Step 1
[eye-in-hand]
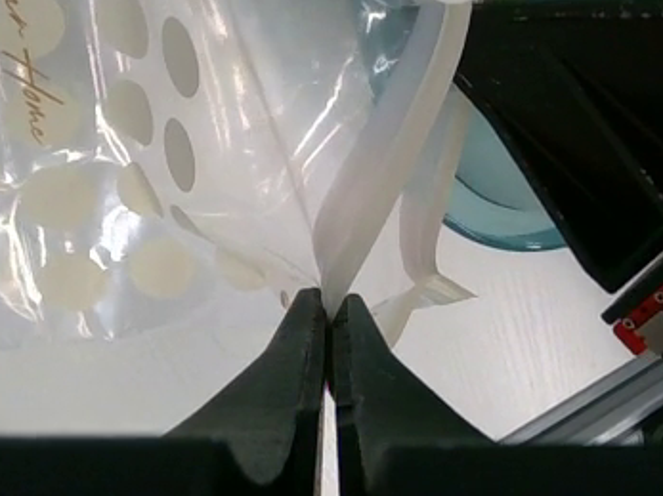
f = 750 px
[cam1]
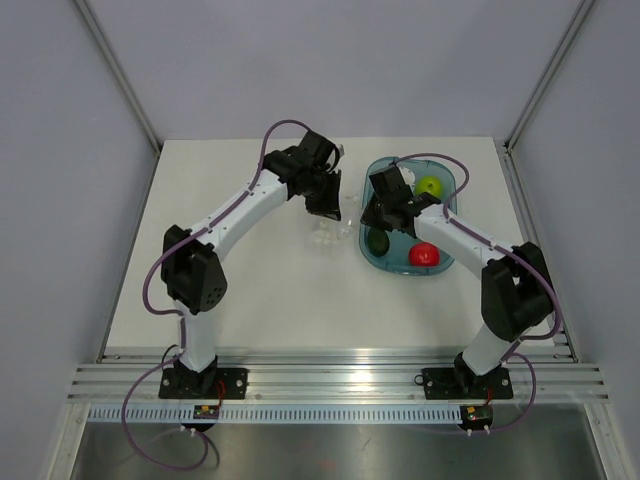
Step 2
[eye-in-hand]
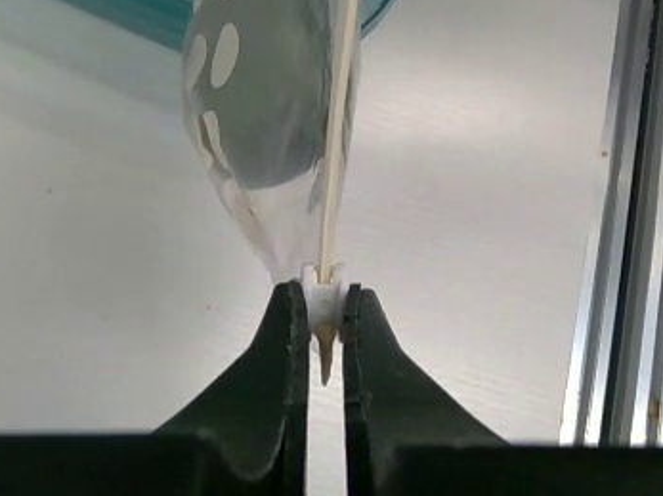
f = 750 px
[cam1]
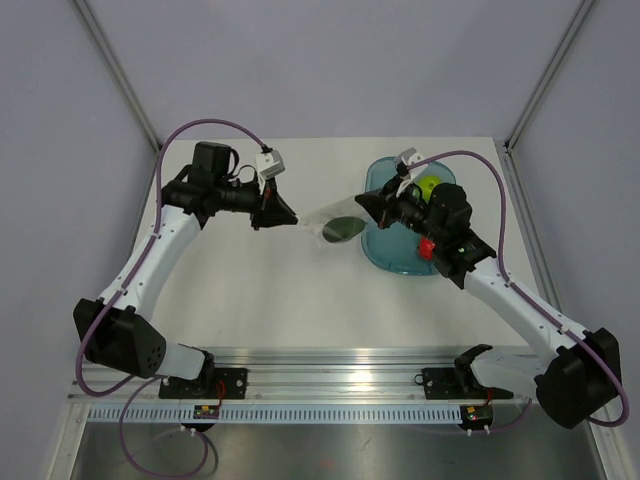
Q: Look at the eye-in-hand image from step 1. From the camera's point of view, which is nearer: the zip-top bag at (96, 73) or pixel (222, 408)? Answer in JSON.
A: {"value": "pixel (222, 408)"}
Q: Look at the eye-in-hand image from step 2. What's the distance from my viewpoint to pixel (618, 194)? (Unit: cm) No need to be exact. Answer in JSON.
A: {"value_cm": 48}
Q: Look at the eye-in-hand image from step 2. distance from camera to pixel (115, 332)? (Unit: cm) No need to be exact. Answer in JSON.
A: {"value_cm": 40}
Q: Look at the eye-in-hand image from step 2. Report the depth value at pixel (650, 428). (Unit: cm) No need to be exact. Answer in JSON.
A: {"value_cm": 44}
